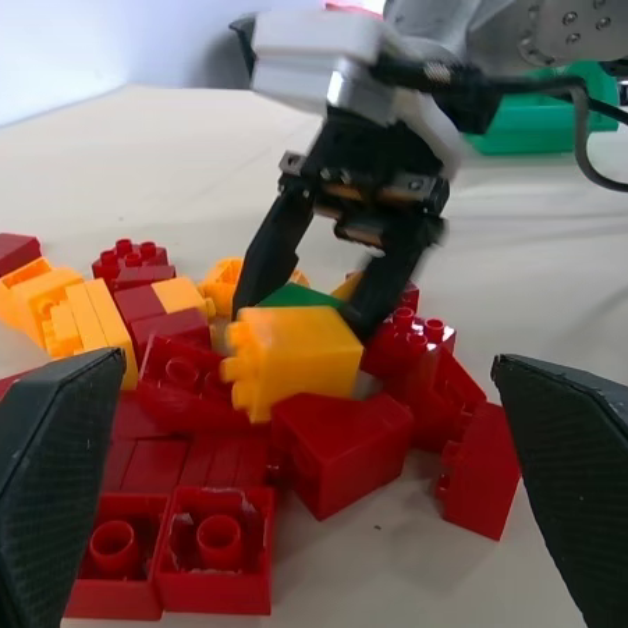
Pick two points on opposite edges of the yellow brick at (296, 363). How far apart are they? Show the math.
Real size ≈ 4.8 cm
Endpoints: (221, 365), (359, 362)
Apparent size = √((359 - 221)² + (365 - 362)²) = 138 px
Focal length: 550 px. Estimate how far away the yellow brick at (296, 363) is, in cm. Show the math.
Depth = focal length · real size / apparent size = 550 · 4.8 / 138 = 19.1 cm
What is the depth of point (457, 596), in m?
0.156
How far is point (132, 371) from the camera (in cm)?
21.7
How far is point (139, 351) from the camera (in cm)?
21.6
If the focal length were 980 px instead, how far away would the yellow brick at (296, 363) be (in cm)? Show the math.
Depth = focal length · real size / apparent size = 980 · 4.8 / 138 = 34.1 cm
